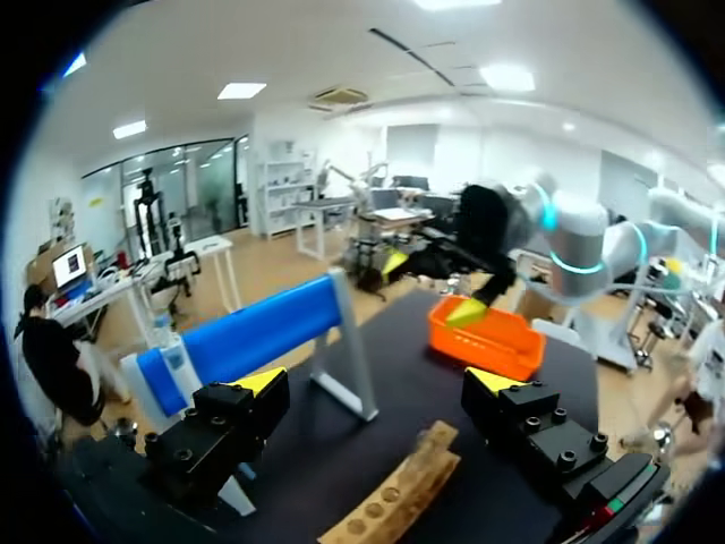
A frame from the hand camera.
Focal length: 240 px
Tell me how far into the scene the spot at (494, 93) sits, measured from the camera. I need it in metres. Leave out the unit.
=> 2.35
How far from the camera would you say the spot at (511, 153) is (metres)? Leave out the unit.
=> 3.79
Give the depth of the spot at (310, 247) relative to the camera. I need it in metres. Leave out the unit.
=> 3.66
